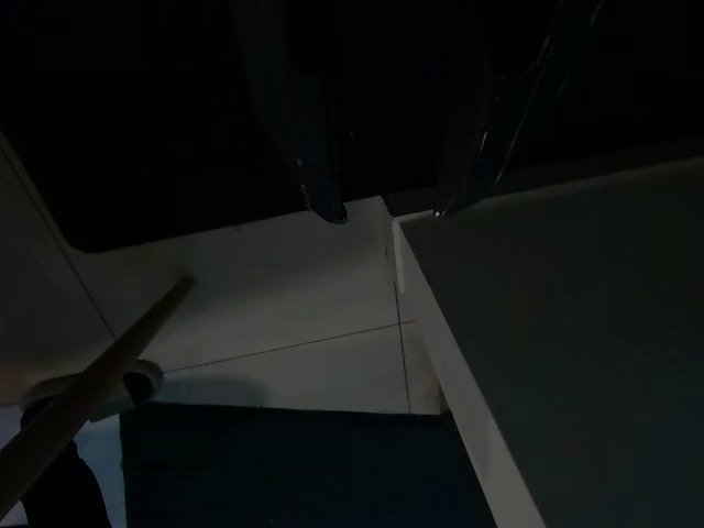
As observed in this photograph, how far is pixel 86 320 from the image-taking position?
2.266ft
